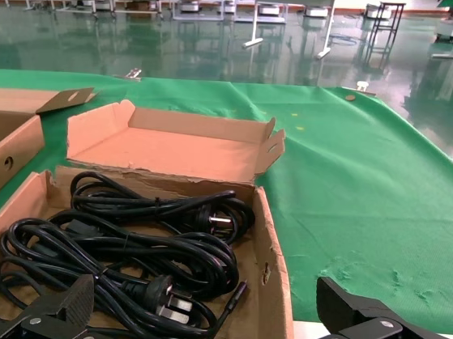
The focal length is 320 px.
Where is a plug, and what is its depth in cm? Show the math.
Position in the image: (155, 296)
Edges: (125, 281), (192, 305)
Apparent size = √((192 - 125)² + (305 - 281)²) = 71 px
True size ≈ 5.6 cm
Distance = focal length × true size / apparent size = 320 × 5.6 / 71 = 25.2 cm
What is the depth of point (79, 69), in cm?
300.6
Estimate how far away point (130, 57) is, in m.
3.25
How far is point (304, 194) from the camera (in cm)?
39.1
